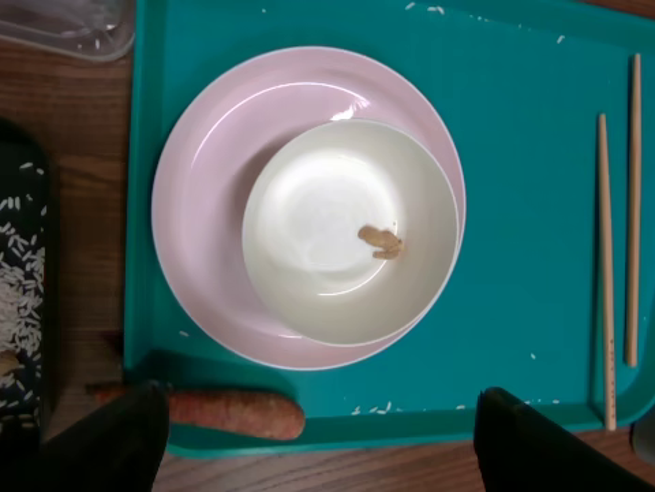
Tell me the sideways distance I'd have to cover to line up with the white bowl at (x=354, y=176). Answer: Right by 1.9 cm
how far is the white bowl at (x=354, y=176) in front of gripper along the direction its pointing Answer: 19.3 cm
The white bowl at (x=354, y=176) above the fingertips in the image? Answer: Yes
